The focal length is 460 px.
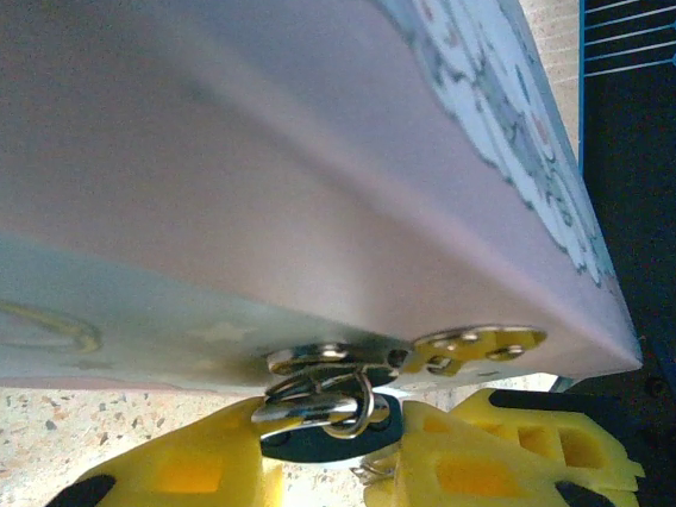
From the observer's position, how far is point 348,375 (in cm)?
7.4

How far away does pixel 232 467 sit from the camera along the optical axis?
66 millimetres

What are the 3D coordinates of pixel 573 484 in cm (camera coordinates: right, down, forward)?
(3.1, 3.1, 6.2)

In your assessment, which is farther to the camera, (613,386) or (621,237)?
(621,237)

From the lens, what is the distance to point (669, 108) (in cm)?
53.9

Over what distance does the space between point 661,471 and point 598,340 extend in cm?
5.7

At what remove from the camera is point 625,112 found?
1.853 ft

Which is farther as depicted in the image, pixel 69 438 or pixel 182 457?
pixel 69 438

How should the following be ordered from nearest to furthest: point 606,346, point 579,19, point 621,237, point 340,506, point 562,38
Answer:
point 606,346
point 340,506
point 562,38
point 579,19
point 621,237

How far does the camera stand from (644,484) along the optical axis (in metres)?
0.118

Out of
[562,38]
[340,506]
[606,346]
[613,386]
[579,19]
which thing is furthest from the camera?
[579,19]

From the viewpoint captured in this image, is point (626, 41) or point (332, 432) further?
point (626, 41)

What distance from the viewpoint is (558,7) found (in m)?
0.453

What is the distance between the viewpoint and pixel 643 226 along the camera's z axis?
57.3cm

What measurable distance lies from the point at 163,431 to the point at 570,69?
0.527m

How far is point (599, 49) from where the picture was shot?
570 millimetres

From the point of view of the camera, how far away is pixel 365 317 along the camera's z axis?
6.5 cm

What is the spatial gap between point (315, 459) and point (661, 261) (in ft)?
2.073

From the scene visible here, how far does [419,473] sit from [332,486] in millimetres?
161

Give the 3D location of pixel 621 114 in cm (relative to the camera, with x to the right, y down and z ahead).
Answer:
(34.5, -16.9, 56.7)

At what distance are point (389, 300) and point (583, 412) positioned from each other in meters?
0.100

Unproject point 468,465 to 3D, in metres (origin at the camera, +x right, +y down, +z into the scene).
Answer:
(0.020, 0.032, 0.070)
